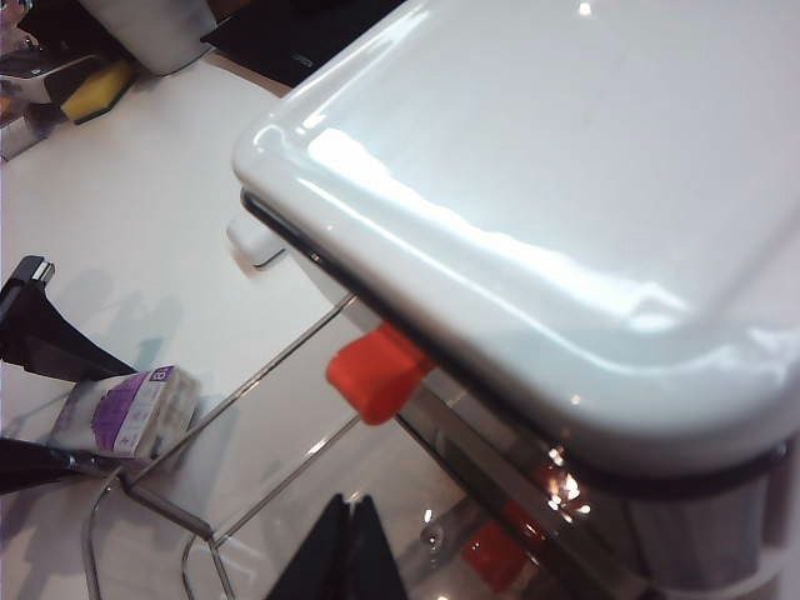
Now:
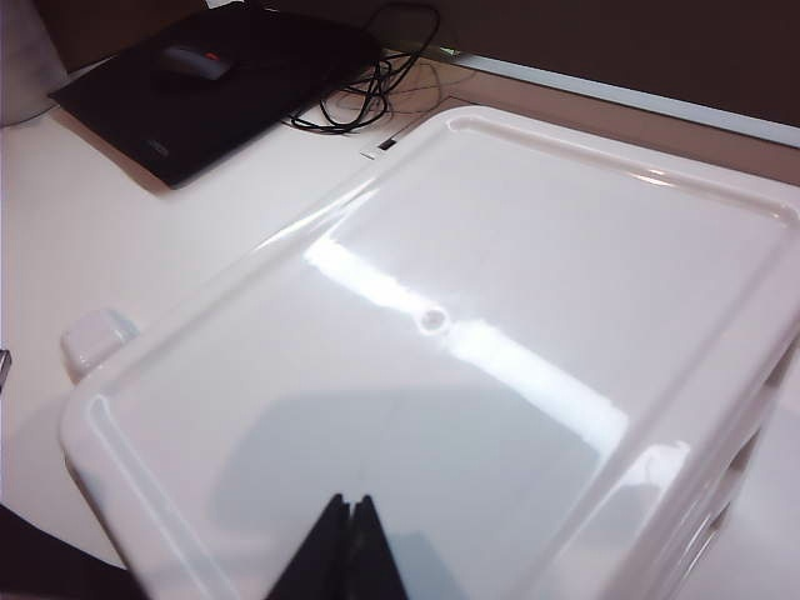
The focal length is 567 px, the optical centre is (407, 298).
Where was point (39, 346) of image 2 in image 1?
[209, 242]
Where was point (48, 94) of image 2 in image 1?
[200, 39]
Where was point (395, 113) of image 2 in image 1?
out of view
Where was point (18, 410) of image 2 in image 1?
[194, 293]
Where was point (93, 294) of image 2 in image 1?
hidden
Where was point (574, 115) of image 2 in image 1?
out of view
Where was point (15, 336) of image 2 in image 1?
[188, 236]
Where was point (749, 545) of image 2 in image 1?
out of view
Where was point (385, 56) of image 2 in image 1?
out of view
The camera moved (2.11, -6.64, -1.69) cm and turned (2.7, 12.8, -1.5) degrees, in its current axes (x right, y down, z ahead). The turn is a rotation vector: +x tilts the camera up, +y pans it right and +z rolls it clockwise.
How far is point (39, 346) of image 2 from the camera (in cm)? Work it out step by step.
Match in image 1: (209, 242)
Lens distortion: small
Corrected for the turn = (209, 242) rotated by (-2.7, -12.8, 1.5) degrees = (55, 257)
Shift in y = 257 − 346 = -89 px
Pixels from centre = 257 − 298 = -41 px
Depth = (focal length × move down − pixels from centre × move ahead) ÷ shift = (567 × (-6.64) − (-41) × (-1.69)) ÷ (-89) = (-3764.88 − 69.29) ÷ (-89) = -3834.17 ÷ (-89) = 43.1 cm
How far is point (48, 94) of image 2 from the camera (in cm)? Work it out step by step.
Match in image 1: (200, 39)
Lens distortion: small
Corrected for the turn = (200, 39) rotated by (-2.7, -12.8, 1.5) degrees = (55, 36)
Shift in y = 36 − 94 = -58 px
Pixels from centre = 36 − 298 = -262 px
Depth = (focal length × move down − pixels from centre × move ahead) ÷ shift = (567 × (-6.64) − (-262) × (-1.69)) ÷ (-58) = (-3764.88 − 442.78) ÷ (-58) = -4207.66 ÷ (-58) = 72.5 cm
